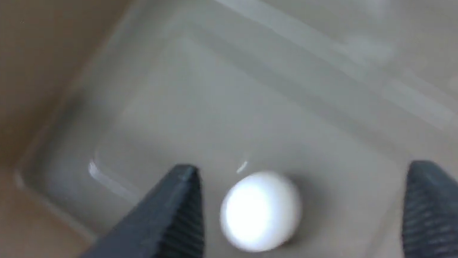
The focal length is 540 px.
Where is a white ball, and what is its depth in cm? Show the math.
Pixel: (260, 214)
Opposite edges: (220, 211), (301, 211)
Size in the image = 301 - 220 = 81 px
Physical size ≈ 4.4 cm
Depth = focal length * physical size / size in the image = 540 * 4.4 / 81 = 29.3 cm
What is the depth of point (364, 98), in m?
0.34
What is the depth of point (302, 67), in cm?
34.4
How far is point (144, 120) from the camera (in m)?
0.34
